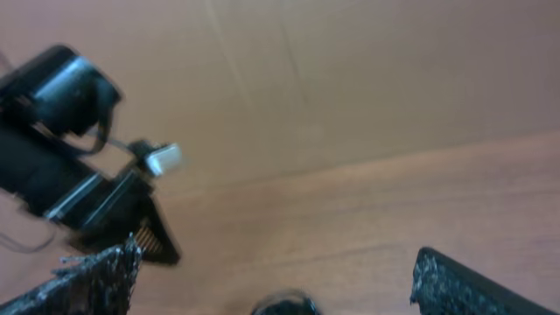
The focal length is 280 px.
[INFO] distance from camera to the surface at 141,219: 11.1in
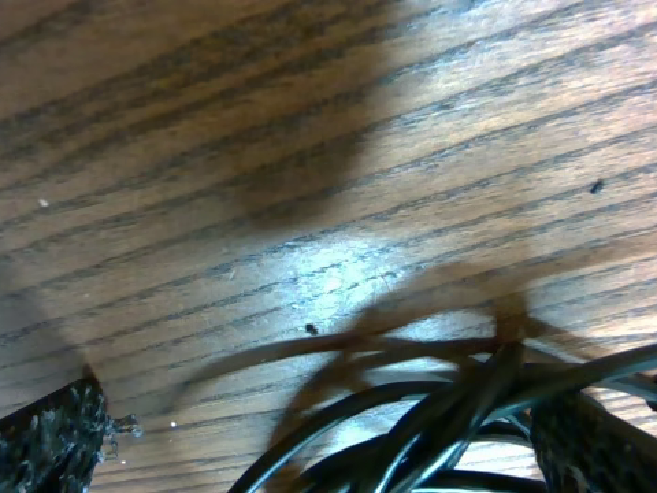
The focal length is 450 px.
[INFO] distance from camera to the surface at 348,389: 4.0in
